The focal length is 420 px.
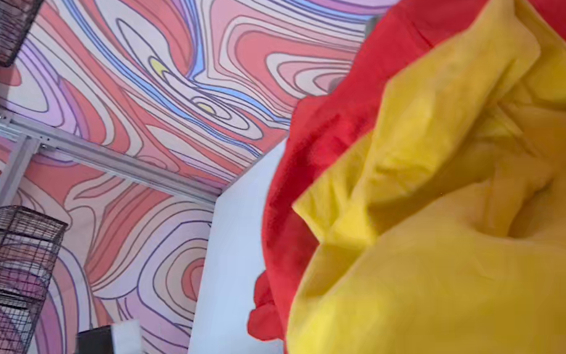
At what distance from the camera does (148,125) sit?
879 mm

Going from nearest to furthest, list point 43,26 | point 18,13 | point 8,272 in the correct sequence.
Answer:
point 18,13 → point 43,26 → point 8,272

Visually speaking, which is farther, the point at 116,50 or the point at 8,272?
the point at 8,272

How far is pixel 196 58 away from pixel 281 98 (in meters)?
0.148

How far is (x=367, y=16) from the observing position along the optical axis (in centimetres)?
57.9

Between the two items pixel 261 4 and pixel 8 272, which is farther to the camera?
pixel 8 272

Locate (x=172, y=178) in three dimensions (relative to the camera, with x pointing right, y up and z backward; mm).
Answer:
(-242, -6, -1012)

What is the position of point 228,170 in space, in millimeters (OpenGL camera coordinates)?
(-115, 11, -969)

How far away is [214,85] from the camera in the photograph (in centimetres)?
75.3

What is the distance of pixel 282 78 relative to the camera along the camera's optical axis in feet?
2.329

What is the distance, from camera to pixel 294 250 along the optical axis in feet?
0.894

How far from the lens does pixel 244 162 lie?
36.77 inches

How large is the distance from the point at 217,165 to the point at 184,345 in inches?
14.32

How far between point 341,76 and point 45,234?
0.612m

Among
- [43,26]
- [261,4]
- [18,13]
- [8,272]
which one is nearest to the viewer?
[261,4]

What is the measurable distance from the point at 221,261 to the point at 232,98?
0.983 ft

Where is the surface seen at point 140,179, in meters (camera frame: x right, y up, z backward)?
(-0.304, -0.008, -0.992)

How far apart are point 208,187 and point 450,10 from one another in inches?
32.90

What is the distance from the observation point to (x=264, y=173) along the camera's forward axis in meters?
0.806

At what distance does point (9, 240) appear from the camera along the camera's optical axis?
825 mm

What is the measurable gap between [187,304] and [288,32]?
1.974ft

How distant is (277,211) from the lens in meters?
0.279

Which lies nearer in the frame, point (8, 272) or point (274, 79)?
point (274, 79)
